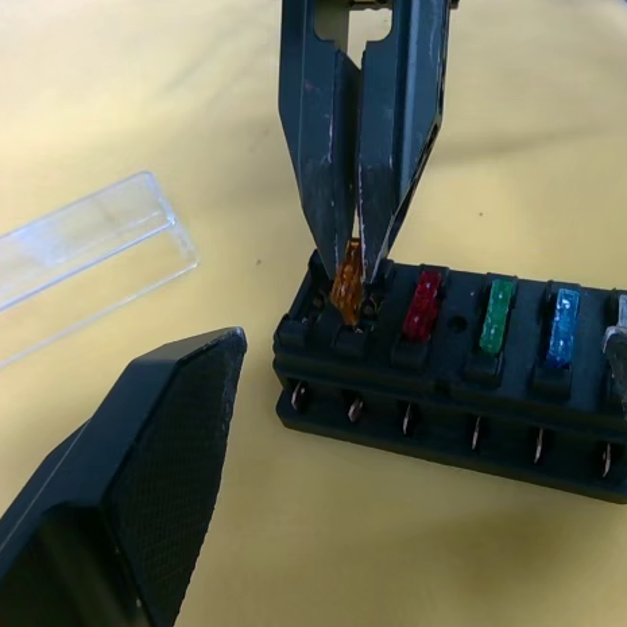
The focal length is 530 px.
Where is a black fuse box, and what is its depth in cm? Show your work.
Position in the image: (441, 401)
Edges: (450, 464), (474, 274)
Size in pixels = √((474 − 450)² + (464 − 274)²) = 192 px
Physical size ≈ 5.0 cm
Distance from the camera = focal length × physical size ÷ size in pixels = 530 × 5.0 ÷ 192 = 13.8 cm
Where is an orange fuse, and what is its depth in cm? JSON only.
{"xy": [348, 293], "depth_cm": 12.5}
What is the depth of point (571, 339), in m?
0.121
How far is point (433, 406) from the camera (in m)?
0.129
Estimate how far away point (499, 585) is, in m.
0.122
